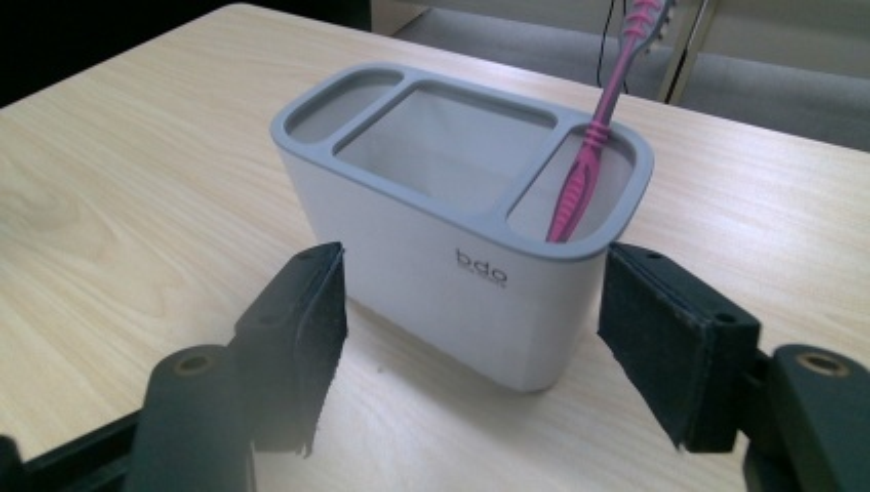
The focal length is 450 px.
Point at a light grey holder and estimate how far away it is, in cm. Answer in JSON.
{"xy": [427, 158], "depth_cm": 25.0}
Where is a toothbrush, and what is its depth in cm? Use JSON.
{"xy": [569, 206], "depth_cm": 18.7}
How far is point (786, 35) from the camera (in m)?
1.18
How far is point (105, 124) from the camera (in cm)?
41.8
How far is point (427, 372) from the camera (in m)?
0.23
